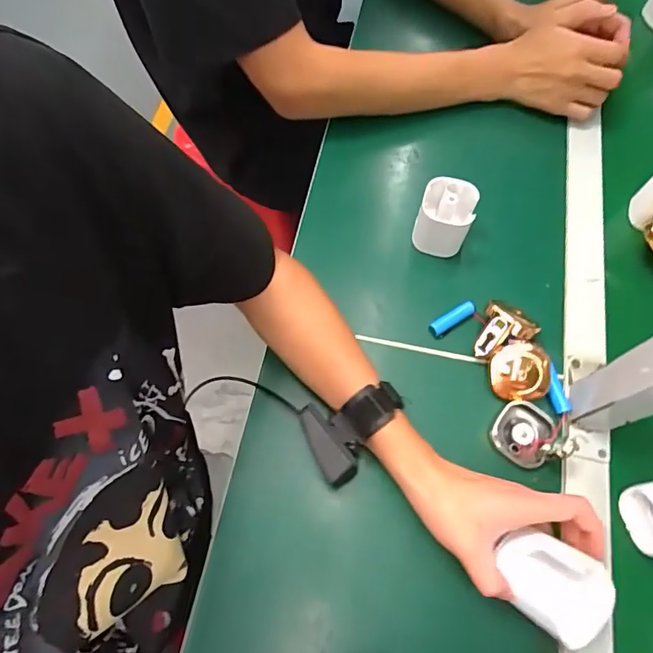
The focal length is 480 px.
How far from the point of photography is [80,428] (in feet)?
0.894

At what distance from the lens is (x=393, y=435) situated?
395mm

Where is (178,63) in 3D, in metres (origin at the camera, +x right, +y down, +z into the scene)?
(-0.189, -0.335, 0.619)

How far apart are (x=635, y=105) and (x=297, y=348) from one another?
23.22 inches

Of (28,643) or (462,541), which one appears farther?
(462,541)

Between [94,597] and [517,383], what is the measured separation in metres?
0.382

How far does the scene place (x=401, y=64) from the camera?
22.56 inches

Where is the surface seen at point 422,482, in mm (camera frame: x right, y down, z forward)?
(74, 121, 375)

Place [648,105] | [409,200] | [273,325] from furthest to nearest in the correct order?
1. [648,105]
2. [409,200]
3. [273,325]

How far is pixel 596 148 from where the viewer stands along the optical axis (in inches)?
24.07

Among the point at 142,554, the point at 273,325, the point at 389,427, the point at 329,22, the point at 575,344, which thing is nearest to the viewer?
the point at 142,554

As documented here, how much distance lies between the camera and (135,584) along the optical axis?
0.338 meters

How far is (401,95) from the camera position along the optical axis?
0.589 metres

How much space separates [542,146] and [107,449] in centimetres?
57.4

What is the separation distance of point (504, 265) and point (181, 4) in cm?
45.3

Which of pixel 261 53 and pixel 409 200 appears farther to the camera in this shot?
pixel 409 200

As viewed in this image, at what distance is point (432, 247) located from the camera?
524 mm

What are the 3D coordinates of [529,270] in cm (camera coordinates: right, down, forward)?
(22.4, -6.2, 53.4)

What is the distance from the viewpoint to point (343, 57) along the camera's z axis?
54.8 centimetres

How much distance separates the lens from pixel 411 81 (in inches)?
22.83

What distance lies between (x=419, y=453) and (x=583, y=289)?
10.97 inches

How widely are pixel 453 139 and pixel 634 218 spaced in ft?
0.747

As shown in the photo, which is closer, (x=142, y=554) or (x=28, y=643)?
(x=28, y=643)
